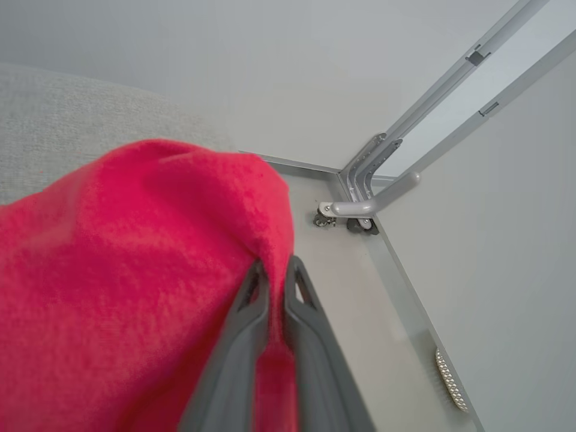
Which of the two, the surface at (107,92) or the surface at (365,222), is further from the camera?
the surface at (365,222)

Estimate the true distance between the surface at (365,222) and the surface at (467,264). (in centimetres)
approx. 27.1 cm

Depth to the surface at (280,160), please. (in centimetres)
approx. 78.4 cm

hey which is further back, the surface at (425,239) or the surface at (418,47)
the surface at (425,239)

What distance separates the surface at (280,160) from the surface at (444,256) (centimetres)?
approx. 44.8 cm

